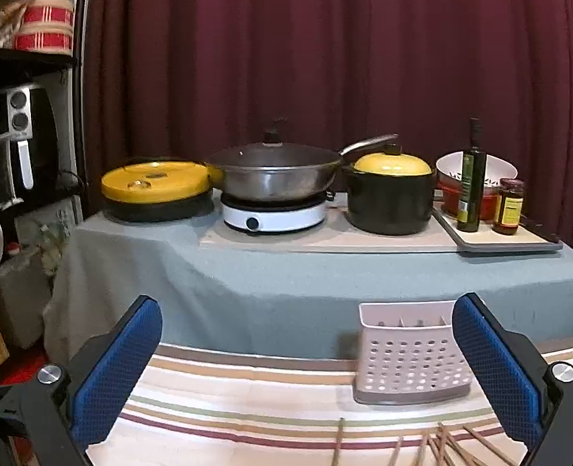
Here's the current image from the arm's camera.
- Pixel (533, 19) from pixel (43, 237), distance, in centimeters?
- Estimated: 172.7 centimeters.
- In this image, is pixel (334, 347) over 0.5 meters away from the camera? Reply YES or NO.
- YES.
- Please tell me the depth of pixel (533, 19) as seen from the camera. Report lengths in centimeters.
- About 80.8 centimeters.
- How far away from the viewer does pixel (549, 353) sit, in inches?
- Somewhere near 20.1 inches.
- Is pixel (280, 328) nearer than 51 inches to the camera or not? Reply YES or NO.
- YES.
